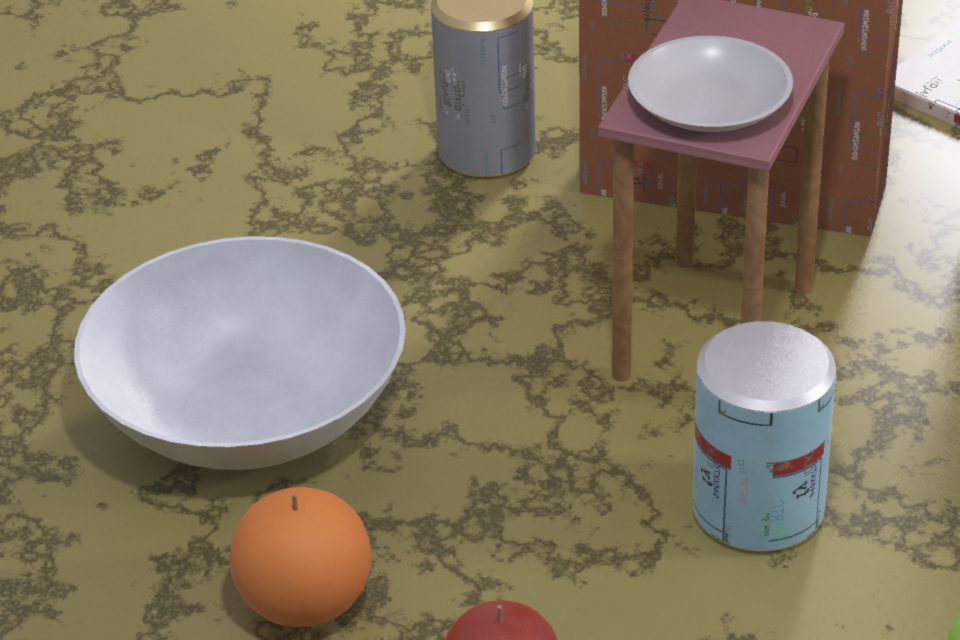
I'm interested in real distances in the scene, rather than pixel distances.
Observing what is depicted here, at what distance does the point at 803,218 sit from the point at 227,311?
35.6 cm

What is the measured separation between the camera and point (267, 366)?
1475mm

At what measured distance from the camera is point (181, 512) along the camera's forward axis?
138.3 cm

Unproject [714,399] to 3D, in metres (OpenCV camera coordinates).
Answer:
(0.124, 0.042, 1.289)

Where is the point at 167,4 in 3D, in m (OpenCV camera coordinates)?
(-0.232, -0.234, 1.811)

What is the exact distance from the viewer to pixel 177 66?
1745 millimetres

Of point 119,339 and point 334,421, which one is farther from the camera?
point 119,339

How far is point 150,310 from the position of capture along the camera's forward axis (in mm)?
1471

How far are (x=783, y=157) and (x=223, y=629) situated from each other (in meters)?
0.486

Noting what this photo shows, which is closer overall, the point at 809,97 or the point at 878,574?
the point at 878,574

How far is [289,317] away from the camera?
1.487m

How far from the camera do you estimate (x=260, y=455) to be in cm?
135.0

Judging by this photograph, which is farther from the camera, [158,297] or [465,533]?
[158,297]

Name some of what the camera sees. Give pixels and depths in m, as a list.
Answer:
- bowl [710, 83]: 1.360 m

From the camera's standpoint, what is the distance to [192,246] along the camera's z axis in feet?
4.857

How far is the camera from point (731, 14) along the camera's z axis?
1423 mm

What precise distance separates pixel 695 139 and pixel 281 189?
0.389 meters

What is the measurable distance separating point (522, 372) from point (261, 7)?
46.4cm
